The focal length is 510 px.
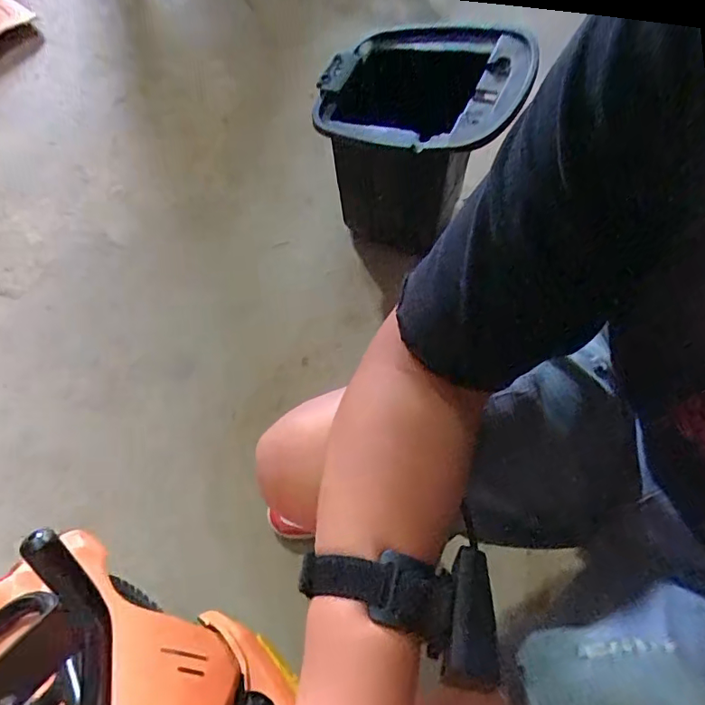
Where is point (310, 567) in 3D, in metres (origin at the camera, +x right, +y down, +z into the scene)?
(-0.024, 0.120, 0.287)

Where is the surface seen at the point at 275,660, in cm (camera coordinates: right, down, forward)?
(-8.9, 35.5, 59.1)

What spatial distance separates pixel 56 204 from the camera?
1118 millimetres

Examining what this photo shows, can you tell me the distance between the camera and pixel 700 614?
0.379 m

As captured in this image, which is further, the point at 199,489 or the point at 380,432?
the point at 199,489

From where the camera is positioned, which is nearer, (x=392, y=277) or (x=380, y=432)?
(x=380, y=432)

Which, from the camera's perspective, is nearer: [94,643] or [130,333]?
[94,643]

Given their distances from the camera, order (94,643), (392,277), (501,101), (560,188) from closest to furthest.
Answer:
1. (560,188)
2. (94,643)
3. (501,101)
4. (392,277)

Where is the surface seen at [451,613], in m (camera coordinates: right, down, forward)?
(0.056, 0.148, 0.292)

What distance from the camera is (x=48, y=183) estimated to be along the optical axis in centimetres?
107.4

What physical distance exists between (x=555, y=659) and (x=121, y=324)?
1.002 meters

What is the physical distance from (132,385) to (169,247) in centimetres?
33.8

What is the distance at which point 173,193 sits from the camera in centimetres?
101.6

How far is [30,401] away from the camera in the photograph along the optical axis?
952 mm

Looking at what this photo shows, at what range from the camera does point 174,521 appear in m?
0.884

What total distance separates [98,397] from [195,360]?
188 millimetres

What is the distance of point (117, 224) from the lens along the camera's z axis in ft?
3.420

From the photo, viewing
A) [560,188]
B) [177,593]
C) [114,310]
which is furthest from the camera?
[114,310]

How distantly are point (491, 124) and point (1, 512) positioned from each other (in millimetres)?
1019

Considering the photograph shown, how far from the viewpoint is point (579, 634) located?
37.3 cm

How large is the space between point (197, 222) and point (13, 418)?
528 millimetres

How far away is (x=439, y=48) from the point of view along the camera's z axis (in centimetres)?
78.3

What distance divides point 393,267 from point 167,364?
0.488 metres
